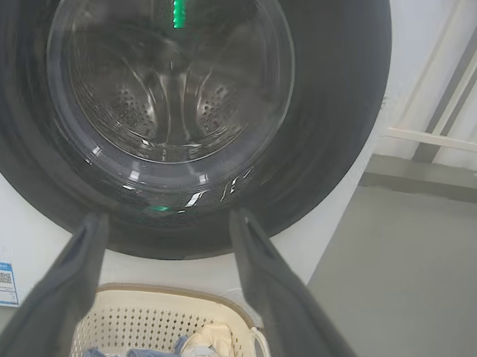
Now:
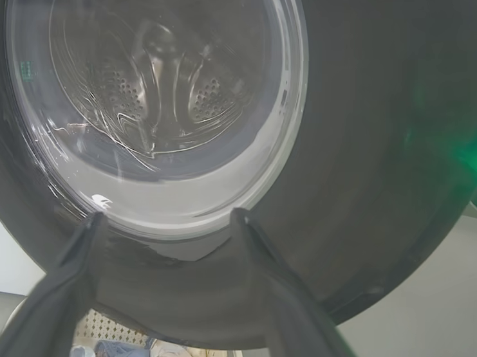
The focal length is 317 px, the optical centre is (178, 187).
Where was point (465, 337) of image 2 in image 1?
out of view
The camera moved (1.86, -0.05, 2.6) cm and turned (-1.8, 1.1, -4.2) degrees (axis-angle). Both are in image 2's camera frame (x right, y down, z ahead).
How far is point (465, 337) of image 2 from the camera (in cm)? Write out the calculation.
Same point in image 1: out of view, so can't triangulate
Estimated depth ≈ 77.8 cm
